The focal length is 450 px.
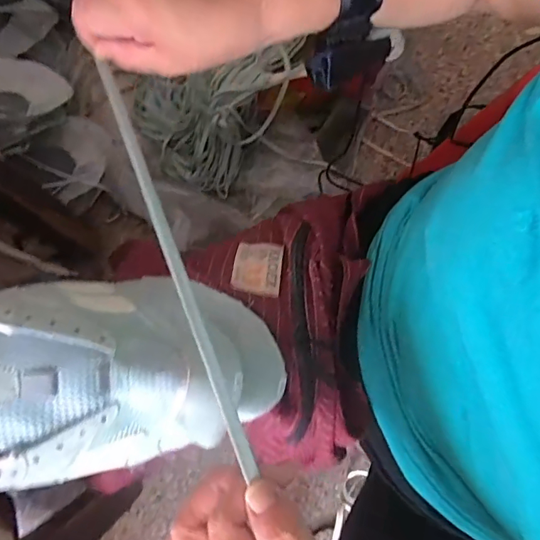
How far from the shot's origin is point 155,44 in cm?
30.7

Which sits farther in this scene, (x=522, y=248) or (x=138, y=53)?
(x=138, y=53)

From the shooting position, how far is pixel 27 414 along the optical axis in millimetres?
294

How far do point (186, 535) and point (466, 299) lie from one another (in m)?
0.192

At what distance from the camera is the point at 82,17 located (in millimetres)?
308

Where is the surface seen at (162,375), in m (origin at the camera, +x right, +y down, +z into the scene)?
(-0.070, 0.069, 0.296)

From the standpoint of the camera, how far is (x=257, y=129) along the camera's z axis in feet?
2.484

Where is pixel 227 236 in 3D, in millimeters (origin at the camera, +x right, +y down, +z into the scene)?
(-69, -54, 740)

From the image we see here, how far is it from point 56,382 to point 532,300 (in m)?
0.280

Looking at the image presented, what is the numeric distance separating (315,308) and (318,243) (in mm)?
53

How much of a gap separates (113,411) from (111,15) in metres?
0.261

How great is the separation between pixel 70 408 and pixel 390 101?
79.5cm

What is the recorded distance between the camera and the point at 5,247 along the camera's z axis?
43.3 centimetres

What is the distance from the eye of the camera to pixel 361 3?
32.5 cm

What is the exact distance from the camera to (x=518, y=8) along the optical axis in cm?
32.8

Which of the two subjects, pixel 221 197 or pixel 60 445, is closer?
pixel 60 445

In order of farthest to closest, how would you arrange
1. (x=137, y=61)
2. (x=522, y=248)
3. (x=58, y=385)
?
(x=137, y=61) → (x=58, y=385) → (x=522, y=248)

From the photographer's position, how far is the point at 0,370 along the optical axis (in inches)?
11.56

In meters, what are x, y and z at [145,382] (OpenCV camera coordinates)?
(-0.082, 0.074, 0.298)

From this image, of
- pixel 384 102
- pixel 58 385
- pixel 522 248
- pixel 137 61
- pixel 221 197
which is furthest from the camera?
pixel 384 102

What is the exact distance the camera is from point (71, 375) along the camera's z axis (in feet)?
0.983

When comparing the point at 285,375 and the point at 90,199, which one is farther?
the point at 90,199

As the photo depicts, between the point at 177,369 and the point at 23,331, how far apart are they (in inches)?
4.16
